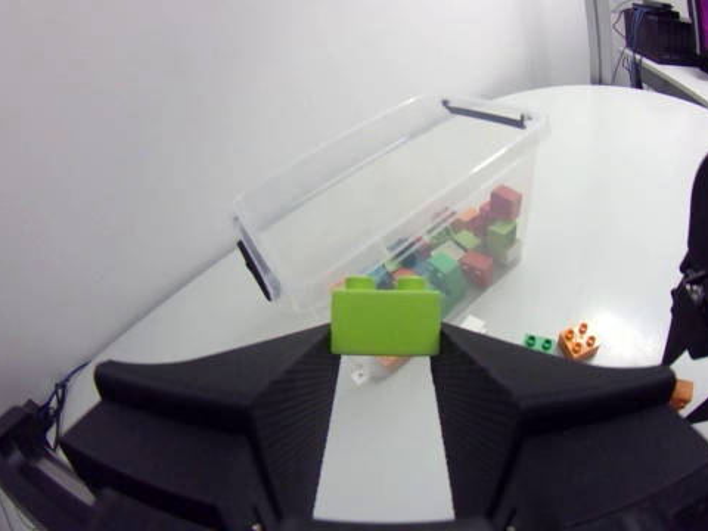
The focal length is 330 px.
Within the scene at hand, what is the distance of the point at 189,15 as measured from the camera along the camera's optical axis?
37.0 cm

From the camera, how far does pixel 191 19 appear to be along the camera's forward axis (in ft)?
1.232

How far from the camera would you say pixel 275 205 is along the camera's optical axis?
1.118 feet

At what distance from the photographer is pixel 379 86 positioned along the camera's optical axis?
1.991 feet

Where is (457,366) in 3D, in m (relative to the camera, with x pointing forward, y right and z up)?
(0.075, 0.024, -0.025)

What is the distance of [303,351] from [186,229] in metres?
0.562

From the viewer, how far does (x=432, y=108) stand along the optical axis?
1.217ft

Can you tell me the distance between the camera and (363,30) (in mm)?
527

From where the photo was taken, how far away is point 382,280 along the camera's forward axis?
9.49 inches

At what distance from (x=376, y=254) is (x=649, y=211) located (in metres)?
0.421

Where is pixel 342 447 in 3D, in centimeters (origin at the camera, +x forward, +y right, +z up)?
(28.7, -1.4, -17.4)

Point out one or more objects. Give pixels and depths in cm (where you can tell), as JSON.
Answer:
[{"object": "lime green brick", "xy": [387, 319], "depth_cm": 9.8}, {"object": "clear container", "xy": [368, 186]}]

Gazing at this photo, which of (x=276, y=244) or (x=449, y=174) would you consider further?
(x=449, y=174)

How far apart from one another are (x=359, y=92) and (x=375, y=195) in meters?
0.321

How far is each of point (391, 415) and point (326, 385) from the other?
23.5 cm

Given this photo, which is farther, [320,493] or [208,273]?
[208,273]

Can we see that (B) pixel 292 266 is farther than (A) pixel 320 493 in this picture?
Yes

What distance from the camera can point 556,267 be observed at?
340mm
